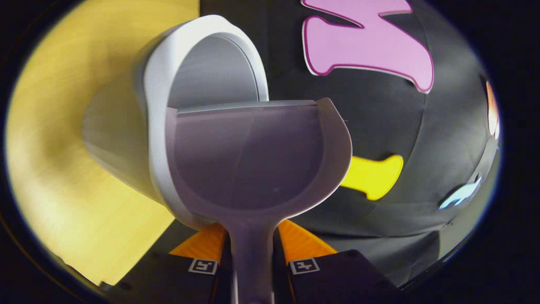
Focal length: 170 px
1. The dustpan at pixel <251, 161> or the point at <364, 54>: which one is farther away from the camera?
the point at <364, 54>
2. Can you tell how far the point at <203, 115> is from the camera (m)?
0.163 m
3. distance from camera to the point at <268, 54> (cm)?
33.4 cm
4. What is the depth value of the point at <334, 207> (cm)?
46.9 cm
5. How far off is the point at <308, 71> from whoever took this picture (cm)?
32.8 cm
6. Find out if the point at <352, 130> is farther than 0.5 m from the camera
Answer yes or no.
no
